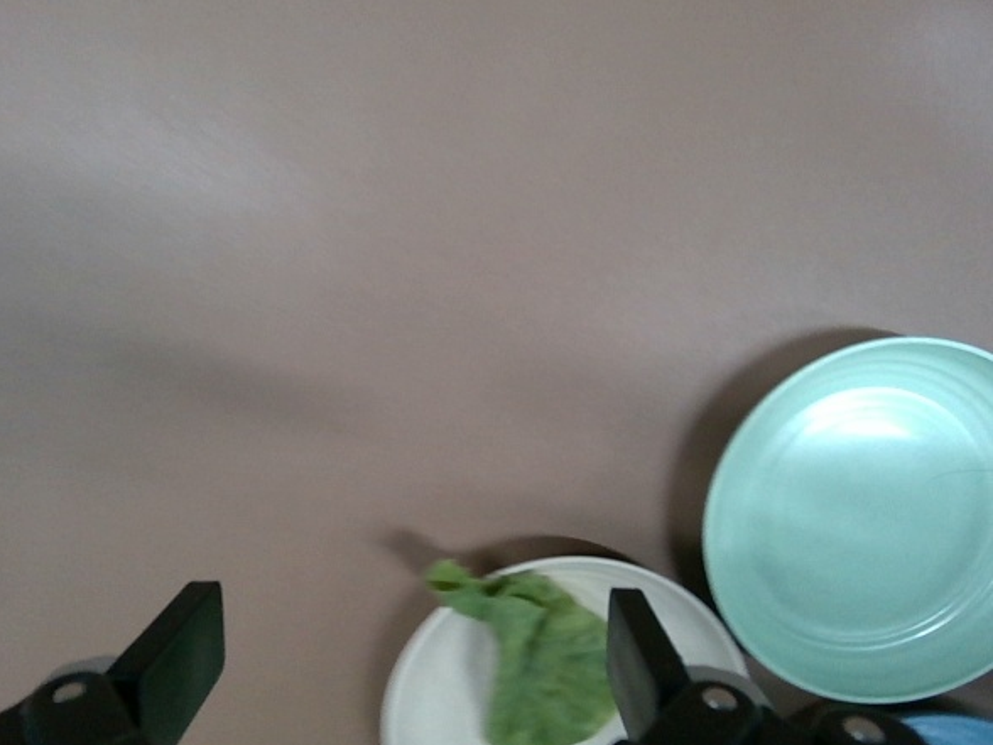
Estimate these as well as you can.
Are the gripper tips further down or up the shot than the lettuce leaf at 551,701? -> Up
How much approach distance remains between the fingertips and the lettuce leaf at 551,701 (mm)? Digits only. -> 186
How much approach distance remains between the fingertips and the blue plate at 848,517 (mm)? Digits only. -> 187
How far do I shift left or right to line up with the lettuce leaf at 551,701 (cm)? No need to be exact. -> 6 right
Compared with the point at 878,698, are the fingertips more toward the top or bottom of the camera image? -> Top
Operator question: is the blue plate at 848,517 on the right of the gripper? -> Yes
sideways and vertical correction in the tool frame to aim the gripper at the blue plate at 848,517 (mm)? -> 222 right, 33 down
